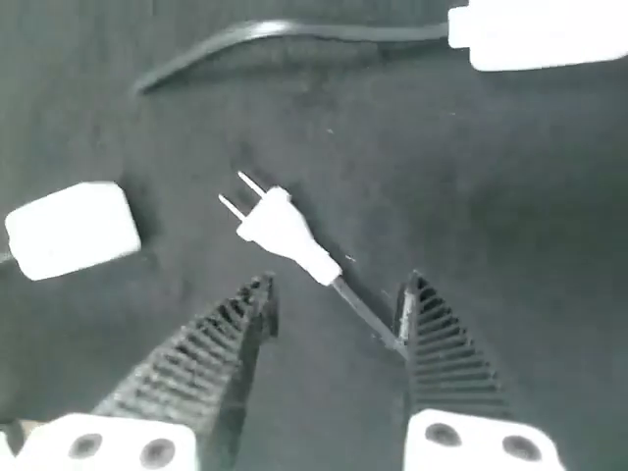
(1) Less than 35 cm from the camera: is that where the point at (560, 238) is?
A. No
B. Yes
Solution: B
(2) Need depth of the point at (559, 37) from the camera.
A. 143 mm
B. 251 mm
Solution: A
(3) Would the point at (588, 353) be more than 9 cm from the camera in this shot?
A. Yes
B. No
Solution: A
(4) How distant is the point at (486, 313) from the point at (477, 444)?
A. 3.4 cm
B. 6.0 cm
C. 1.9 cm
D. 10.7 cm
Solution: D
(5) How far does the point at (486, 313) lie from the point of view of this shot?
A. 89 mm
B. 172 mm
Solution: B
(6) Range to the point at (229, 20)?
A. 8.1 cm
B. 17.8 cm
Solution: B
